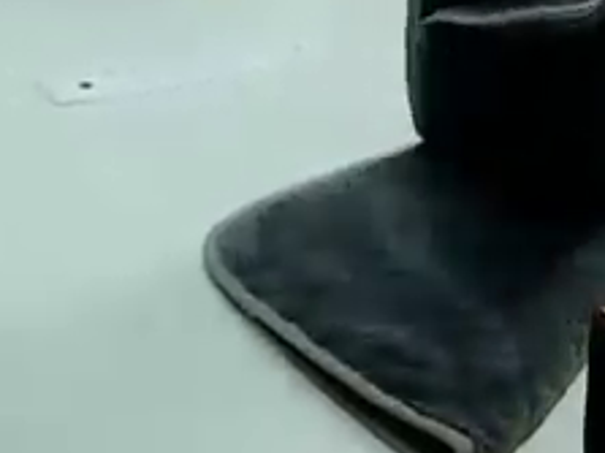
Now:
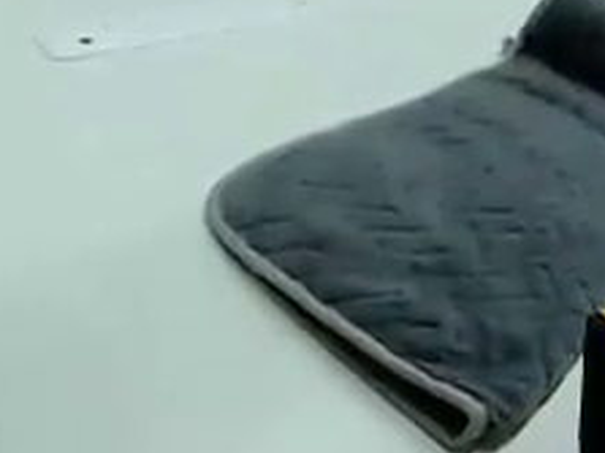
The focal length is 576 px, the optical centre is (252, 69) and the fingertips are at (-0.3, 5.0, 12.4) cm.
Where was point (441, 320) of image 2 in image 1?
[429, 359]
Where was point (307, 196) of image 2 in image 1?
[302, 241]
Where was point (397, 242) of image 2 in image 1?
[387, 285]
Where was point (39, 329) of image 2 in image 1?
[39, 360]
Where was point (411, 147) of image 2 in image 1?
[401, 193]
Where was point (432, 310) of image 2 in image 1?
[421, 350]
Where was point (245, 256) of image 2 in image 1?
[241, 299]
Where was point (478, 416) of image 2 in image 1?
[465, 450]
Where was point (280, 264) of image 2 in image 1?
[276, 307]
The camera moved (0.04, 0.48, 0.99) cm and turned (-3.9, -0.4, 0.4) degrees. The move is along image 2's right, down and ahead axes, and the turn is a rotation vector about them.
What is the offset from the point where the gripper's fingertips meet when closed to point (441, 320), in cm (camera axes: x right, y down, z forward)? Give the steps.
Match in image 1: (429, 359)
Lens distortion: too large to triangulate
Estimated depth ≈ 18.4 cm
Right of the camera ≈ 6.8 cm
Down from the camera ≈ 9.0 cm
From the fingertips = (right, down, depth) - fingertips = (6.8, 9.0, 18.4) - (-0.3, 5.0, 12.4) = (7.1, 4.0, 6.0) cm
Would closing now pinch that exact spot? no
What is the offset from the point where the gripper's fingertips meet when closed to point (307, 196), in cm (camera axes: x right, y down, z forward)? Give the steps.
Match in image 1: (302, 241)
Lens distortion: small
Without the rotation = (302, 241) rotated by (3.9, 0.4, -0.4) degrees = (306, 199)
Parallax in y = 199 - 196 = 3 px, too small to triangulate
Estimated depth ≈ 25.0 cm
Right of the camera = (x - centre x) × depth / focal length = (307 - 252) × 25.0 / 576 = 2.4 cm
Down from the camera = (y - centre y) × depth / focal length = (196 - 69) × 25.0 / 576 = 5.5 cm
From the fingertips = (right, down, depth) - fingertips = (2.4, 5.5, 25.0) - (-0.3, 5.0, 12.4) = (2.7, 0.5, 12.6) cm
Would closing now pinch that exact spot? no
